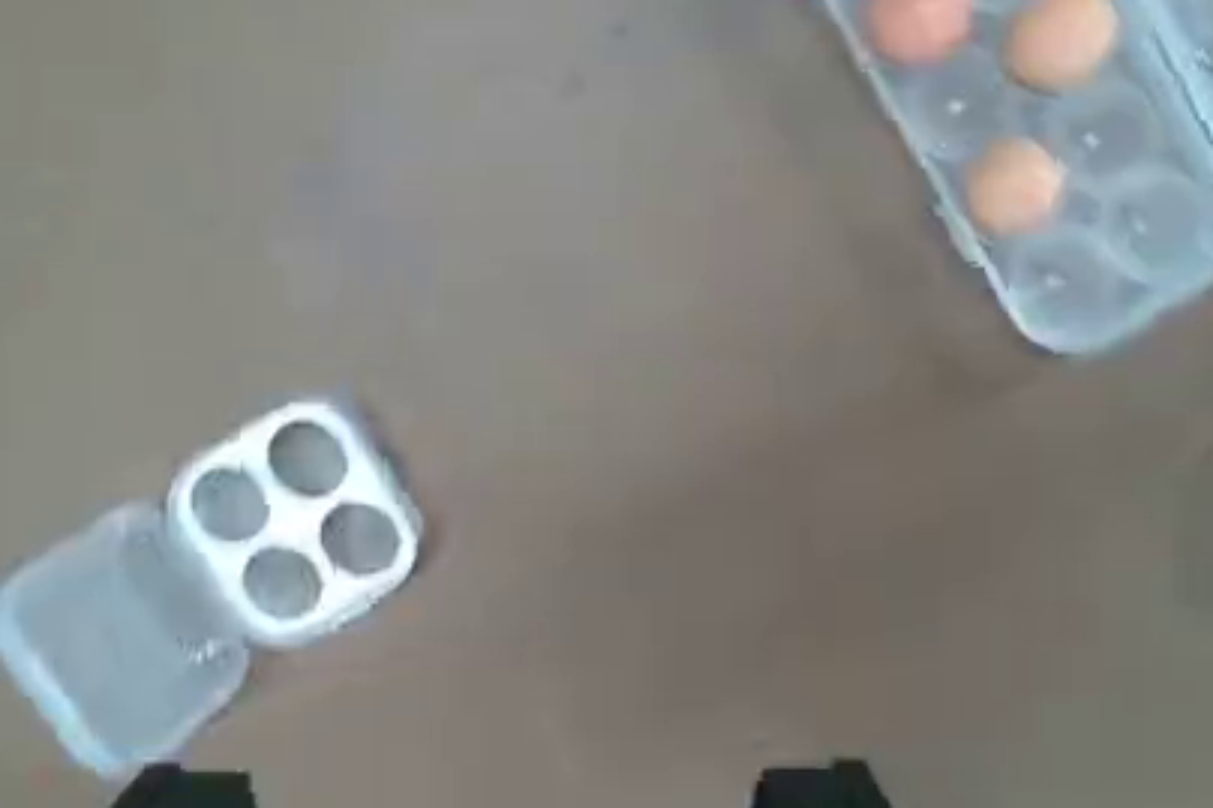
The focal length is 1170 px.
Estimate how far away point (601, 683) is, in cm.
61.1
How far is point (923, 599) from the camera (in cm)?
59.6
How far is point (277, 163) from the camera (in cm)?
55.9
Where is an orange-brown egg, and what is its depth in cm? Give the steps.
Location: (920, 16)
Edge pixels: (866, 13), (974, 13)
Size in the image = 974 - 866 = 108 px
True size ≈ 4.7 cm
Depth = focal length × true size / size in the image = 1170 × 4.7 / 108 = 50.9 cm
